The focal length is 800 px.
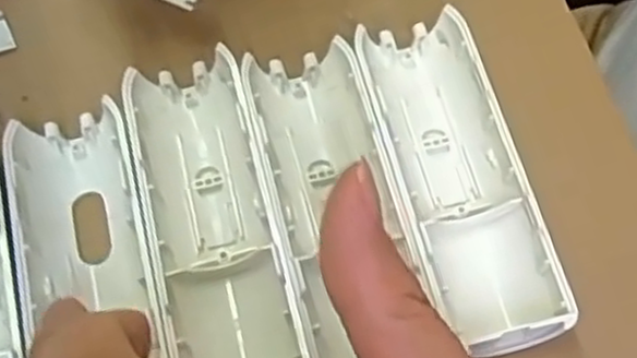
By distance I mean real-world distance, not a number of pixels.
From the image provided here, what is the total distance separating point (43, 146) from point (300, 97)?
74mm

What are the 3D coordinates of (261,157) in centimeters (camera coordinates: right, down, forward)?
(-1.5, -0.6, 21.1)

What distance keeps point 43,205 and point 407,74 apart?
0.362ft

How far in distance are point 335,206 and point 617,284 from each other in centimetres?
15.7

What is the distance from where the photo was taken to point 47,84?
0.243m

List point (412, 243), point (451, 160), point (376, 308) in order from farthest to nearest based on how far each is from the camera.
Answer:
1. point (451, 160)
2. point (412, 243)
3. point (376, 308)

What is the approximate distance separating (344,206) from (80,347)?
0.054 m

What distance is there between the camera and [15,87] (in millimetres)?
241

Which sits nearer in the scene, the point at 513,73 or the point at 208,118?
the point at 208,118

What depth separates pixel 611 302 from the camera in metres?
0.270

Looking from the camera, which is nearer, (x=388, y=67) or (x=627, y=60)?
(x=388, y=67)

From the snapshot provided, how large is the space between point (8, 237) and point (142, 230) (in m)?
0.035

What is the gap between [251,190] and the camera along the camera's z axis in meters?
0.217

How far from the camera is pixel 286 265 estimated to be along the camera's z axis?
0.199m

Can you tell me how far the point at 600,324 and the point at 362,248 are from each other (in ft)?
0.487

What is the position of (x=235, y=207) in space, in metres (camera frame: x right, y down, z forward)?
(-0.023, 0.008, 0.221)

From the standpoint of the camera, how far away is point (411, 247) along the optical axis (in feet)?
0.668

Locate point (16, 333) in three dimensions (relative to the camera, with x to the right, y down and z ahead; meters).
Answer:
(-0.073, 0.038, 0.196)

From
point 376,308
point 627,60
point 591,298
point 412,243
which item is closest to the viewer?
point 376,308

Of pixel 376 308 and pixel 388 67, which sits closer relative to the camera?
pixel 376 308

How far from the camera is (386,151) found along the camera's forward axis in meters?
0.214

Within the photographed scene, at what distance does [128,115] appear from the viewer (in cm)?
22.0

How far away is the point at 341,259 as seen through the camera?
0.150 m
